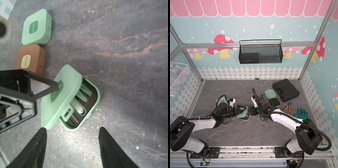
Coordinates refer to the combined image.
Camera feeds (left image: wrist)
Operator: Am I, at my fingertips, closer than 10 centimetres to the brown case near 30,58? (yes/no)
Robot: no
